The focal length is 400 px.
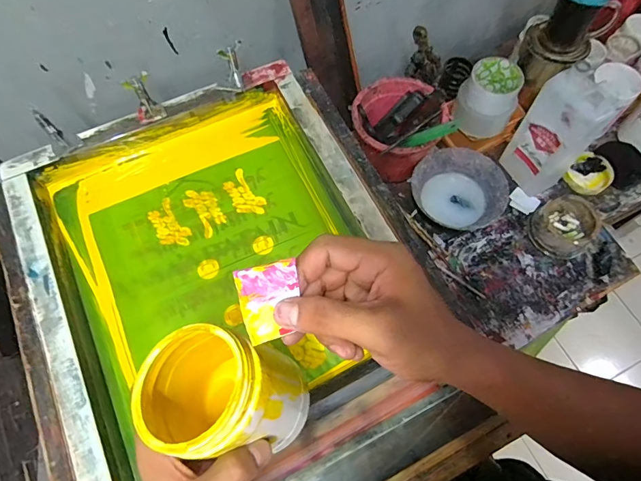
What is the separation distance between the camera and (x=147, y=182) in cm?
57.7

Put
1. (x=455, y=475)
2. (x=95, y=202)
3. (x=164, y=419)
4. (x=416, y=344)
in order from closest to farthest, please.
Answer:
1. (x=416, y=344)
2. (x=164, y=419)
3. (x=455, y=475)
4. (x=95, y=202)

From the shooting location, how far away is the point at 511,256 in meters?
0.674

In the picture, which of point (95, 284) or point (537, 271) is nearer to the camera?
point (95, 284)

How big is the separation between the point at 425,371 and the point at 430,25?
2.853ft

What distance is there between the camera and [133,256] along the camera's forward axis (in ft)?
1.716

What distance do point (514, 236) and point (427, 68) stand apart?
0.330m

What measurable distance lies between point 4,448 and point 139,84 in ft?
1.832

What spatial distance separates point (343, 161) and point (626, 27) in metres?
0.666

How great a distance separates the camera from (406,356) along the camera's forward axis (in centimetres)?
22.5

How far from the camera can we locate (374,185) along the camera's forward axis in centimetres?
56.4

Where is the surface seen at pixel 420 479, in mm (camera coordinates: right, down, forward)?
(108, 259, 416)

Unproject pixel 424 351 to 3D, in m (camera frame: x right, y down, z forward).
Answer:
(0.061, 0.065, 0.227)

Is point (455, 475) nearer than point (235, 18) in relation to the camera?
Yes

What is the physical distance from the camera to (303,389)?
0.315m

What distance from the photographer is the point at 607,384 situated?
310 mm

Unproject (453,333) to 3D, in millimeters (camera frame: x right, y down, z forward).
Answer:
(79, 56, 234)

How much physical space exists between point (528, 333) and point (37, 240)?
2.286 feet

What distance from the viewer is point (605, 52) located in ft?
2.375

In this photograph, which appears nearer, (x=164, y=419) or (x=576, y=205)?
(x=164, y=419)

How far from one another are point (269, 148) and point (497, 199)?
15.15 inches

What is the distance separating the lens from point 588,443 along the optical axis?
0.294 m

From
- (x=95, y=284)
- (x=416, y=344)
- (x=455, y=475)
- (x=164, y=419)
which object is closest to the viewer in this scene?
(x=416, y=344)
